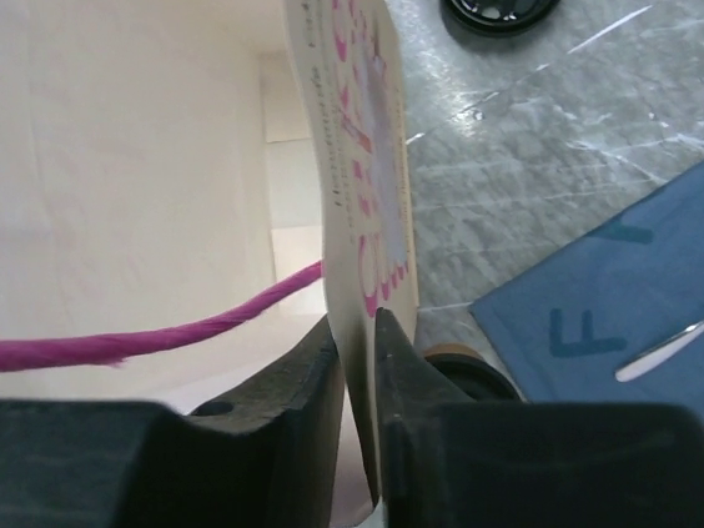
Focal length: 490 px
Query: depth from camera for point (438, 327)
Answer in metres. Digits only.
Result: 0.379
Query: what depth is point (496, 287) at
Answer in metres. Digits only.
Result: 0.368
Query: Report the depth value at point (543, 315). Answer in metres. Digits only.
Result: 0.354
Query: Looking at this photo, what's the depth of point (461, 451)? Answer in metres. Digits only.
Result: 0.032
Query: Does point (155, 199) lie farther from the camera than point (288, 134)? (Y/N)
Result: N
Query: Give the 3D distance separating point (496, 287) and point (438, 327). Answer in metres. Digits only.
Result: 0.054
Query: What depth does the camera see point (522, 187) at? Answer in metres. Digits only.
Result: 0.358
